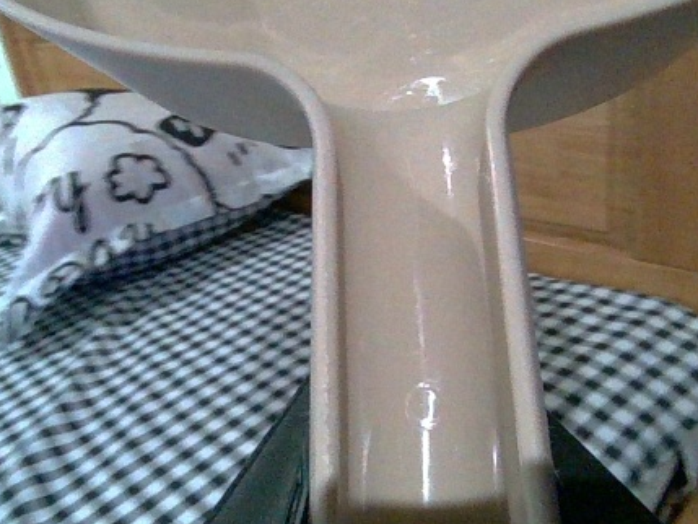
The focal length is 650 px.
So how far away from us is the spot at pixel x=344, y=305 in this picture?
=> 9.1 cm
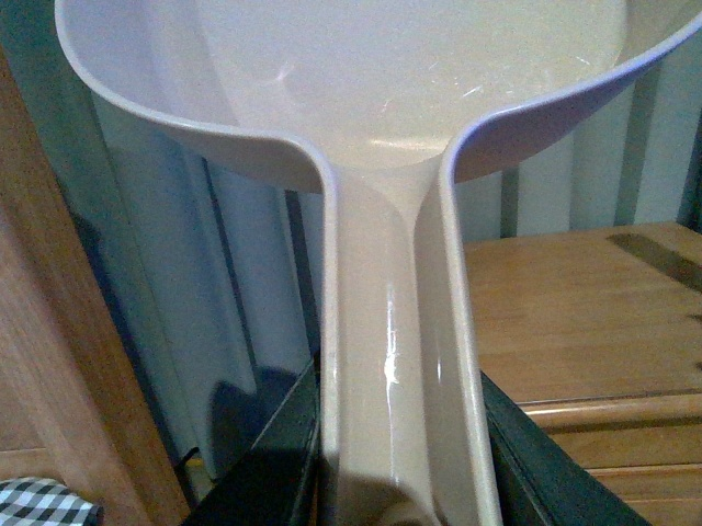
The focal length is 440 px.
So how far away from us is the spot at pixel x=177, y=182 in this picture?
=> 73.3 cm
